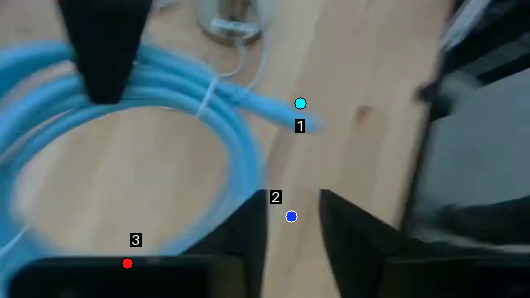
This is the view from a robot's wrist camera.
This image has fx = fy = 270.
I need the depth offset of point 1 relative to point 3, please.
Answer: 12.5 in
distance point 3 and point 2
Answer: 12.0 in
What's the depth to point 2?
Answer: 13.0 in
